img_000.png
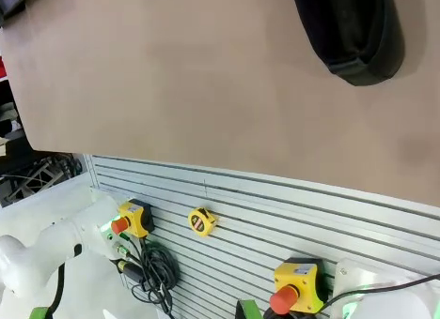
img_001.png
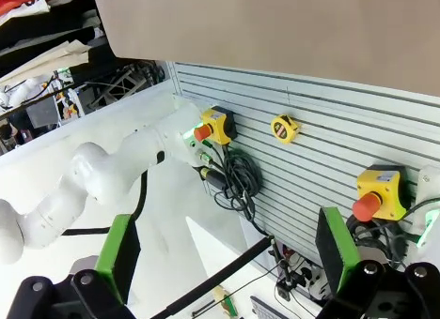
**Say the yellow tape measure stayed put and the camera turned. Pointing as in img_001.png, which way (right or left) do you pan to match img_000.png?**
Right.

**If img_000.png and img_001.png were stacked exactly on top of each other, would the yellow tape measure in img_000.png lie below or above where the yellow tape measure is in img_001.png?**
Below.

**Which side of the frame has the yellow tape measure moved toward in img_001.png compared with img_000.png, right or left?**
Right.

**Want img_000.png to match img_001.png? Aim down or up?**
Down.

